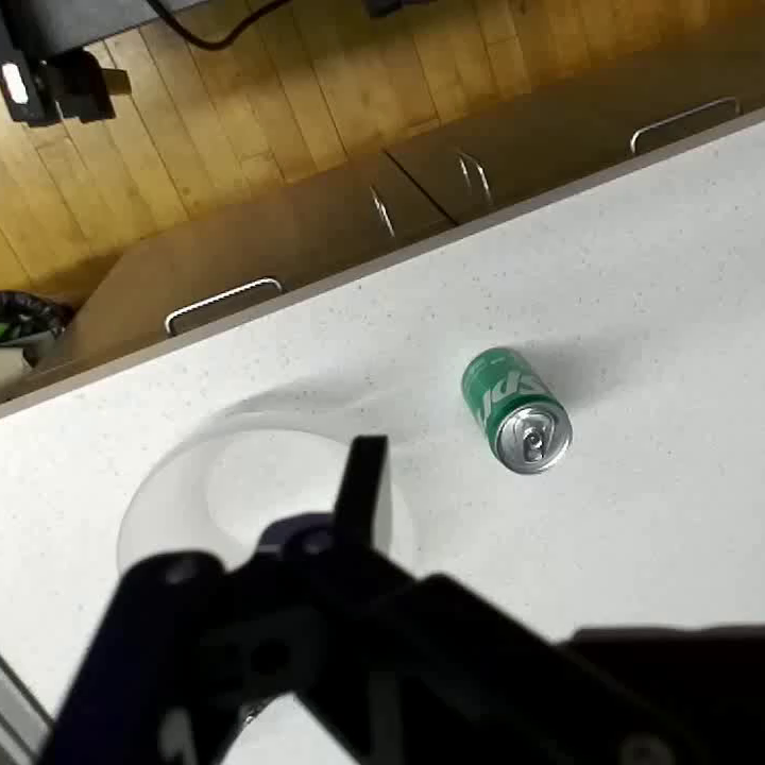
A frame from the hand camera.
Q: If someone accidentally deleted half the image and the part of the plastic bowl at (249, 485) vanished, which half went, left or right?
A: left
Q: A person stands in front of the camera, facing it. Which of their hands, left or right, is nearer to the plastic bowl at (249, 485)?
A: right
